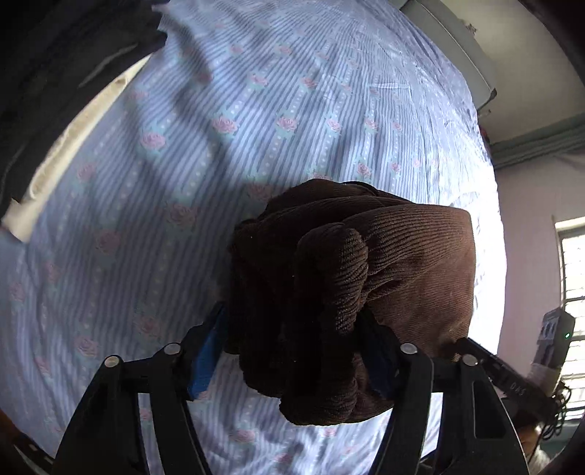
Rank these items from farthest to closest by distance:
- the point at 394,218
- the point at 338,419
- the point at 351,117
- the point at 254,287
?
1. the point at 351,117
2. the point at 254,287
3. the point at 394,218
4. the point at 338,419

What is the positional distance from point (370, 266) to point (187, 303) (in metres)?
0.129

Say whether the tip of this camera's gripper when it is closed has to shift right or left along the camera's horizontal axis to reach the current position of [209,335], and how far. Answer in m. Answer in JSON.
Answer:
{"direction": "left", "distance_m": 0.032}

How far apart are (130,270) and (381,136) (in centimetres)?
32.8

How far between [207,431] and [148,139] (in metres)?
0.260

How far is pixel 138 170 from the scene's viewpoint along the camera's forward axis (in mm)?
140

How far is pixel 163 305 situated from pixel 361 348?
0.445 feet

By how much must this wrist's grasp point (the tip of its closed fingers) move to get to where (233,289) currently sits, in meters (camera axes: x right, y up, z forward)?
(-0.039, 0.006, 0.021)

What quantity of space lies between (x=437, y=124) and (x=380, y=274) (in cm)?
53.7

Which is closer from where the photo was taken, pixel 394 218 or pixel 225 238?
pixel 394 218

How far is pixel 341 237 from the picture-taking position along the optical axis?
0.274 feet

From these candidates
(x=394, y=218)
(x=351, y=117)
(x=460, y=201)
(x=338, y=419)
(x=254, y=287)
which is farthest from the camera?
(x=460, y=201)

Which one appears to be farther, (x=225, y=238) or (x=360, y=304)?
(x=225, y=238)

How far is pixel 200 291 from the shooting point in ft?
0.508

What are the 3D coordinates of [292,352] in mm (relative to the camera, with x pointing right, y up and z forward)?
(2, -47, 94)

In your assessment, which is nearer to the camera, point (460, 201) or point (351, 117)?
point (351, 117)

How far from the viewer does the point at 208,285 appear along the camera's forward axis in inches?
6.20

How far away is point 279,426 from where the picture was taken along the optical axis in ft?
0.562

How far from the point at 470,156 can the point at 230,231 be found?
0.790 metres

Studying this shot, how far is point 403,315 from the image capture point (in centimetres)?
13.0

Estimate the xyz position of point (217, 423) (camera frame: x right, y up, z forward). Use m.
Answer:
(-0.064, -0.156, 0.147)

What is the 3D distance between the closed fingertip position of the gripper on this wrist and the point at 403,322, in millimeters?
78

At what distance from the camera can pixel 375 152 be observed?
256mm

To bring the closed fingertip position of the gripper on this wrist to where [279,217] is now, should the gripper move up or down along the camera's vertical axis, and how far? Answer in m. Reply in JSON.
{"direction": "up", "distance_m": 0.052}

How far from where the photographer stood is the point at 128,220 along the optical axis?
0.446ft

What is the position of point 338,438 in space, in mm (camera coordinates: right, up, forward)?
(61, -234, 198)

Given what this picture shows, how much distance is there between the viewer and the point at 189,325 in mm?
149
